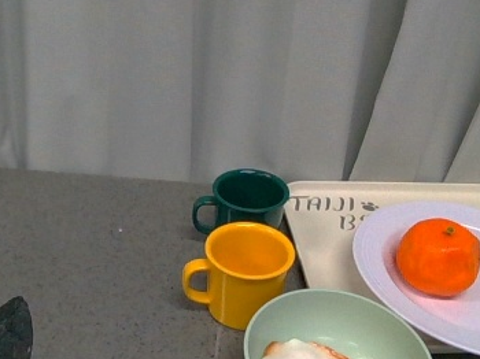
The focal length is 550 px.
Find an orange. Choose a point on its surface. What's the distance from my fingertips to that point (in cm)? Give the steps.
Where the fingertips would meet: pixel (260, 317), depth ~ 10.2 cm
Orange: pixel (439, 251), depth ~ 49.3 cm
Ahead = object depth - fingertip depth = 49.3 - 10.2 = 39.1 cm
Right of the fingertips ~ 20.1 cm
Down from the fingertips ~ 1.2 cm
Straight-line distance = sqrt(ahead**2 + right**2 + down**2) = sqrt(39.1**2 + 20.1**2 + 1.2**2) = 44.0 cm
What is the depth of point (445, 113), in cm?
63.5
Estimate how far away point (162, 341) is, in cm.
46.2
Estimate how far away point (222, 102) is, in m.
0.629
